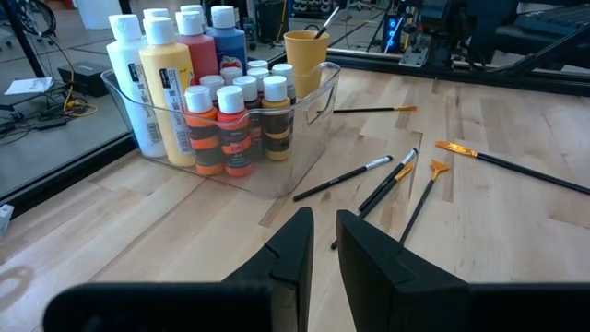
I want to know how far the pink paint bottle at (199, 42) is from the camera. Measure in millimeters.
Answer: Approx. 337 millimeters.
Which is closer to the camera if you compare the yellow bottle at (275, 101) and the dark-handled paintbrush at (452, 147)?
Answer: The yellow bottle.
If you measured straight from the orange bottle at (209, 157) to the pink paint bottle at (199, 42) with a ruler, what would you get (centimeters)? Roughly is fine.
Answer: Approx. 13 centimeters.
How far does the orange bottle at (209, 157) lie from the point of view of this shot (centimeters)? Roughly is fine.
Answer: Approx. 34 centimeters.
